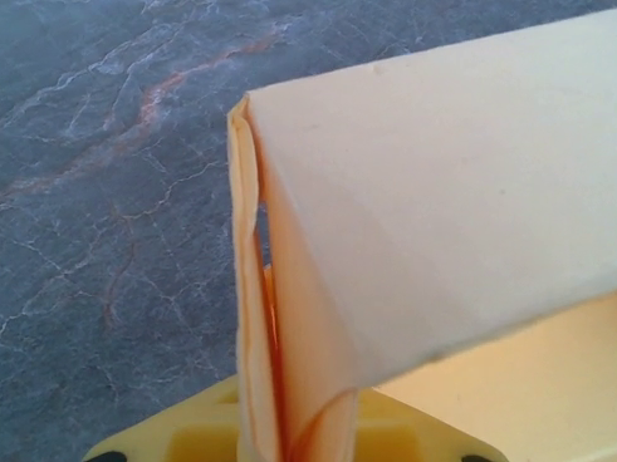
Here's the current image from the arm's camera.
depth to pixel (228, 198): 0.179 m
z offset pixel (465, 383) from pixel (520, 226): 0.078 m
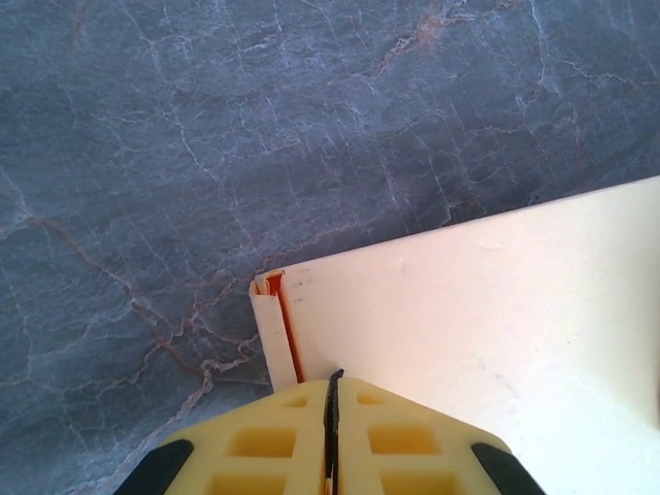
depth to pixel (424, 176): 0.157 m
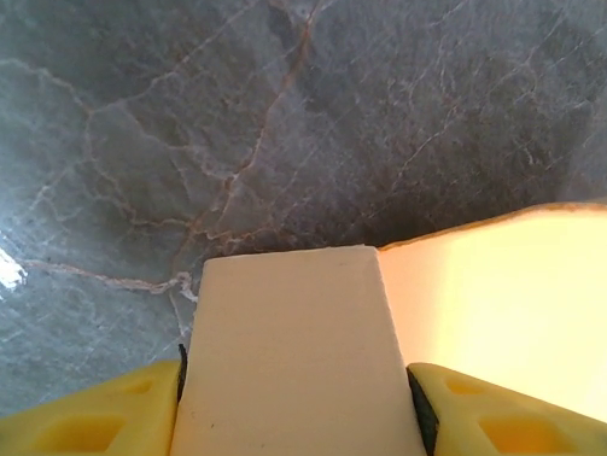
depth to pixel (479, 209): 0.145 m
